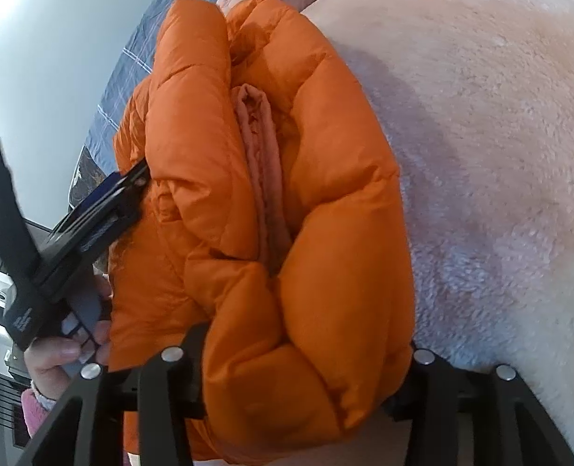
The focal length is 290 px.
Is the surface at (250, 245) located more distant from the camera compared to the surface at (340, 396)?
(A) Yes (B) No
A
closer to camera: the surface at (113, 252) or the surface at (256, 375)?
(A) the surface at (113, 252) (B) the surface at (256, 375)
B
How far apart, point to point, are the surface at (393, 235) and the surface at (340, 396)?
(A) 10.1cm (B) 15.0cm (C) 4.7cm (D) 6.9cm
C
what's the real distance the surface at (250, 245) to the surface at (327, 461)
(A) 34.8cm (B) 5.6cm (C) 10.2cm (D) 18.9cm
C
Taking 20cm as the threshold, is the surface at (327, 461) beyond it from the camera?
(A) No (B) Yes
A
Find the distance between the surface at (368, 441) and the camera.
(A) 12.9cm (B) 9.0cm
B
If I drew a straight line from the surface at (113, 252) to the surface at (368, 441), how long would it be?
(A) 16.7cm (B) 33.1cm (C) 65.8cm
A
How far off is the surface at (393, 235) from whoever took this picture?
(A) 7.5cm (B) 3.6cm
A
